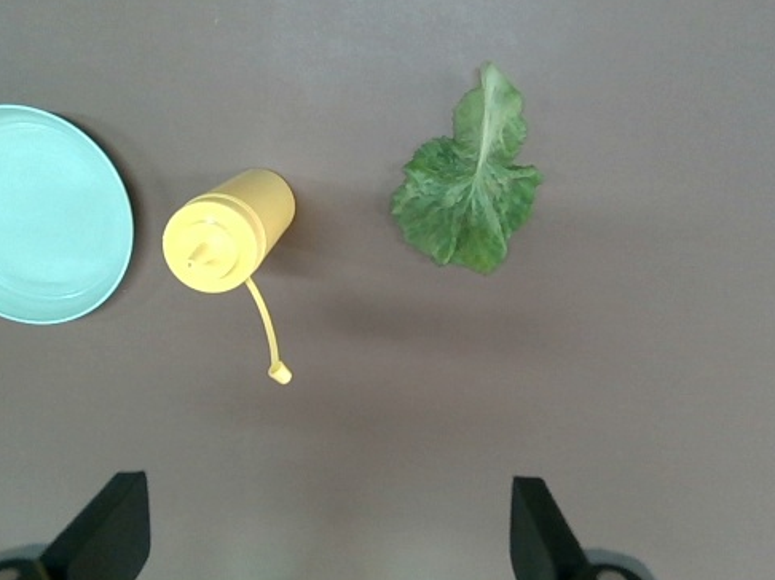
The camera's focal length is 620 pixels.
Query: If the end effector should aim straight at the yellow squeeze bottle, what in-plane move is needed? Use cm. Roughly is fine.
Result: Left: 8 centimeters, then up: 6 centimeters.
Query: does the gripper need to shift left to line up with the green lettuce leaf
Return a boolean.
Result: False
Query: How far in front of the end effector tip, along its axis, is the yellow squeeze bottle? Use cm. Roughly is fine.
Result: Approx. 24 centimeters.
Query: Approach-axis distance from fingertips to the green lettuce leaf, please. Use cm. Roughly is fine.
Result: Approx. 37 centimeters.
